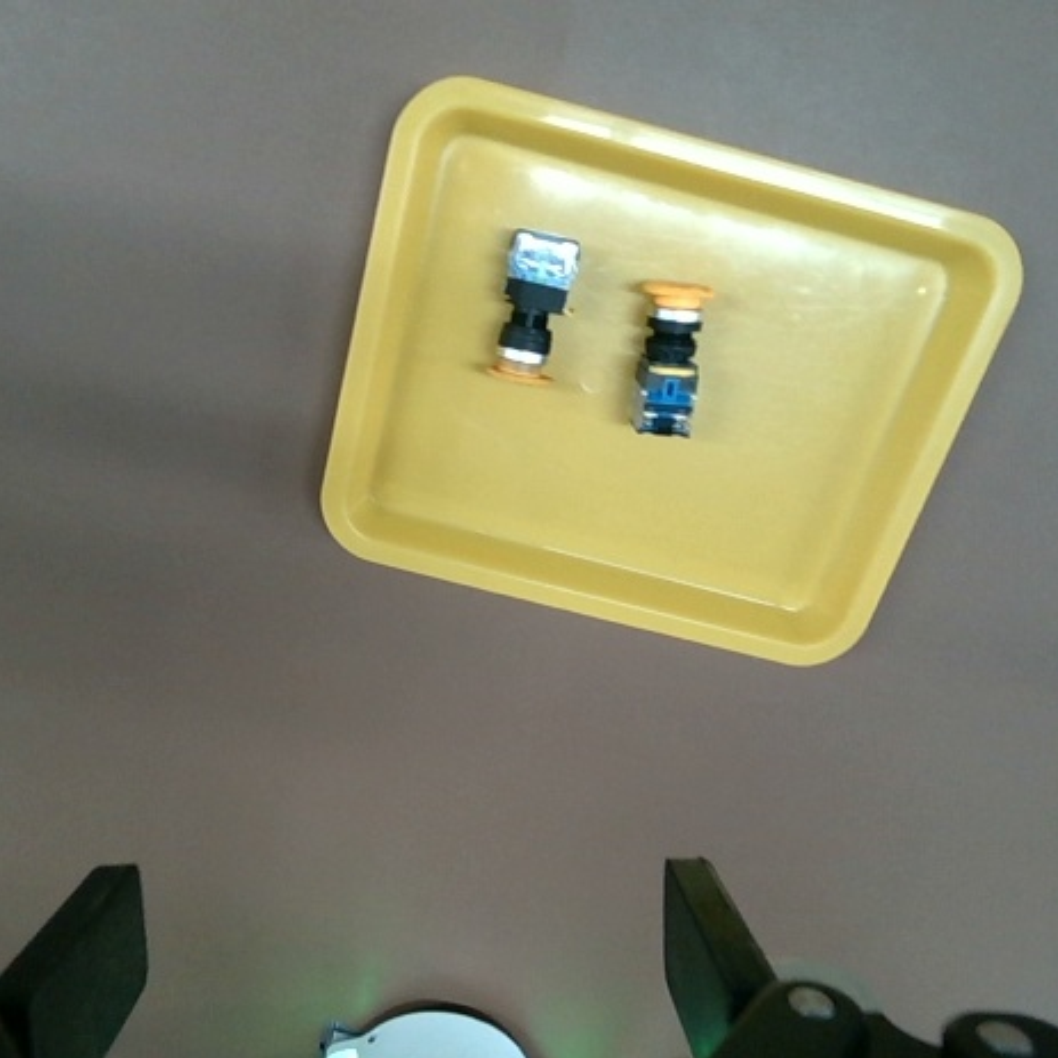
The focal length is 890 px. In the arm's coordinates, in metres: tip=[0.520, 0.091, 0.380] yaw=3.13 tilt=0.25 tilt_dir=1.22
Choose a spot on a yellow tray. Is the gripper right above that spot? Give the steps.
Yellow tray: at (412, 490)
Where the gripper would land: (491, 427)
Error right in the picture: about -0.049 m
Error up in the picture: about -0.039 m
Picture right, in the arm's axes = (cos(yaw), sin(yaw)) = (cos(3.13), sin(3.13)) = (-1.000, 0.012)
Picture up, in the arm's axes = (-sin(yaw), cos(yaw)) = (-0.012, -1.000)
Move = error right * picture right + error up * picture up = -0.049 * (-1.000, 0.012) + (-0.039) * (-0.012, -1.000) = (0.049, 0.038) m
New position = tip + move = (0.520, 0.091) + (0.049, 0.038) = (0.569, 0.129) m
Length of the move = sqrt(0.049^2 + 0.038^2) = 0.062 m
Lined up (within 0.02 m)? 0.062 >= 0.02, so no
